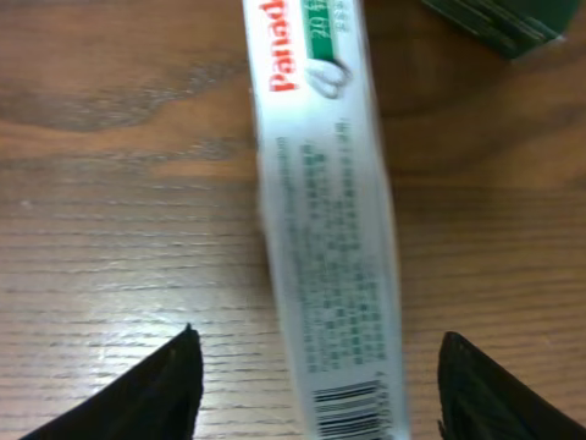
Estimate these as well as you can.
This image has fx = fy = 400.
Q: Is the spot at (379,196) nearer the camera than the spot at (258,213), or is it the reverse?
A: The spot at (379,196)
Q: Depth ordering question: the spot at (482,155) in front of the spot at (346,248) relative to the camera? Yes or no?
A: No
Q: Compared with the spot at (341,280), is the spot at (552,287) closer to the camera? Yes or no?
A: No
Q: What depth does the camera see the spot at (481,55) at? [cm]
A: 13 centimeters
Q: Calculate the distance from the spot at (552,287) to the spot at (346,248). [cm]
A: 10 centimeters
